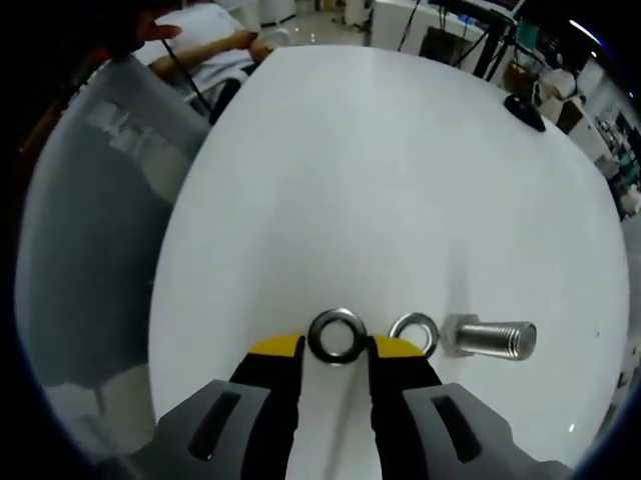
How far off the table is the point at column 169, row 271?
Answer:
0.0 cm
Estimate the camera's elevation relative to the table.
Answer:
13.3 cm
